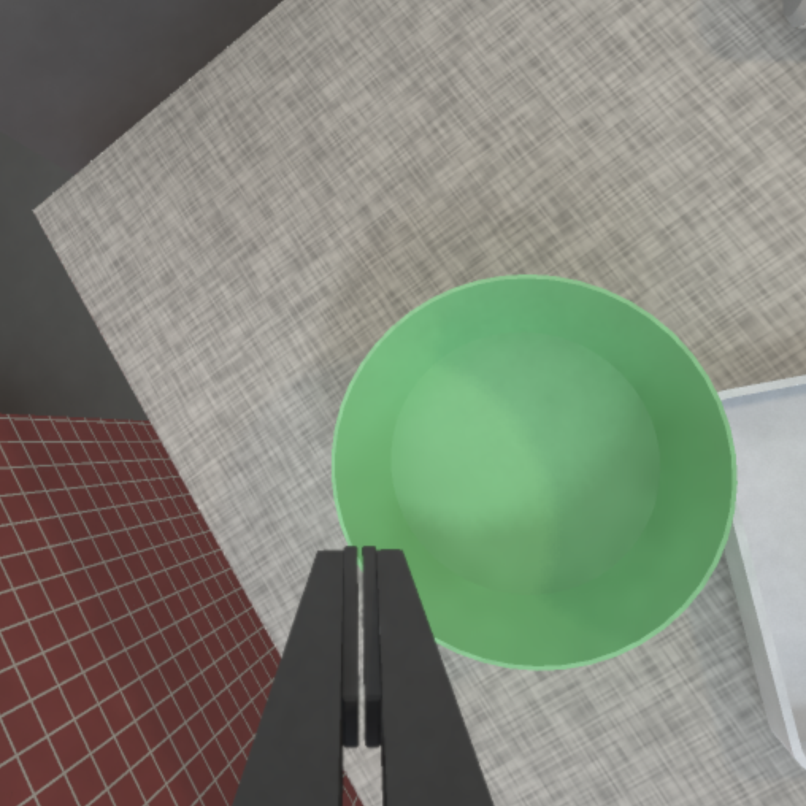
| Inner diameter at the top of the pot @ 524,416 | 14.9 cm |
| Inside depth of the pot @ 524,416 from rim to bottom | 6.5 cm |
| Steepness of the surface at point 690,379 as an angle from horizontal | 87 deg |
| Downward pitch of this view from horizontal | 79 deg |
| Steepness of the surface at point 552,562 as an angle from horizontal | 0 deg |
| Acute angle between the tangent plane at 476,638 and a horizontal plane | 86 deg |
